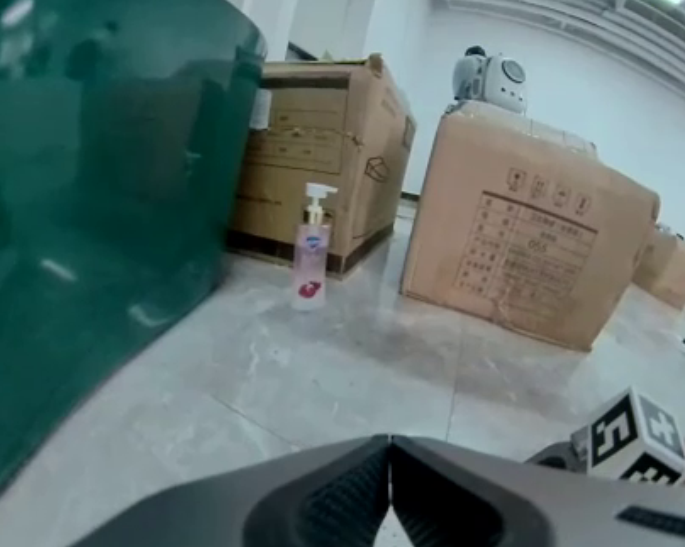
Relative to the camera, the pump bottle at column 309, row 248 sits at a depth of 0.472 metres.
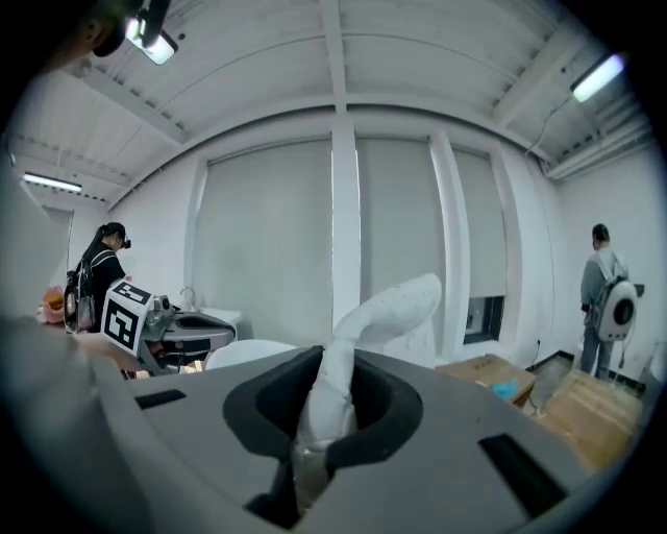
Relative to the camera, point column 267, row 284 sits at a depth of 1.245 metres.
